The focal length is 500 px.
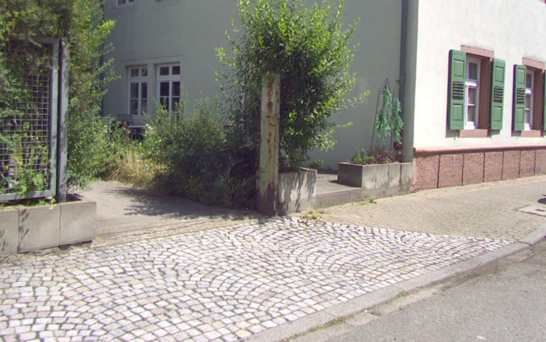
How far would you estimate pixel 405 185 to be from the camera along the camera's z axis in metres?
9.62

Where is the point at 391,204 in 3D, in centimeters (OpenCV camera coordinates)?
(188, 49, 845)

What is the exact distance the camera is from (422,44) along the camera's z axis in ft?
31.9

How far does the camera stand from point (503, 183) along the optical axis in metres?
11.6

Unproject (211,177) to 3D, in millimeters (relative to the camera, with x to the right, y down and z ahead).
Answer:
(-952, 91, 7599)

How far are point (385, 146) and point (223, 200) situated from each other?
3.97 metres

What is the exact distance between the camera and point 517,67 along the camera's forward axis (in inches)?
504

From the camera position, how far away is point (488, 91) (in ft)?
39.4

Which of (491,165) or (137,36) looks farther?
(137,36)

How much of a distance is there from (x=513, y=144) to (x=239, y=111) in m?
8.20

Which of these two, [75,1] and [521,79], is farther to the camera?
[521,79]

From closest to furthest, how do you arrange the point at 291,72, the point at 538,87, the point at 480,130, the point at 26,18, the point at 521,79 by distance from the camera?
the point at 26,18, the point at 291,72, the point at 480,130, the point at 521,79, the point at 538,87

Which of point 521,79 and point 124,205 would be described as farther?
point 521,79

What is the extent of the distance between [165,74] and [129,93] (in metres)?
1.85

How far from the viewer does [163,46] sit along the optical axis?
46.1 ft

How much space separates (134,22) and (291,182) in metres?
9.90

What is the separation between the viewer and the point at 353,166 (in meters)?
8.79

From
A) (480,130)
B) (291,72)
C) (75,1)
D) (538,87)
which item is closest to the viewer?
(75,1)

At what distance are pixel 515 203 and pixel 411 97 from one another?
2464 mm

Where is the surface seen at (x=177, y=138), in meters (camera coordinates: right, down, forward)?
(-1.60, -0.52, 8.18)

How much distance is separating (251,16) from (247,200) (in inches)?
101

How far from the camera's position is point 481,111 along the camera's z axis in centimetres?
1213

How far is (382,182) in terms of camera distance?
9.04 meters
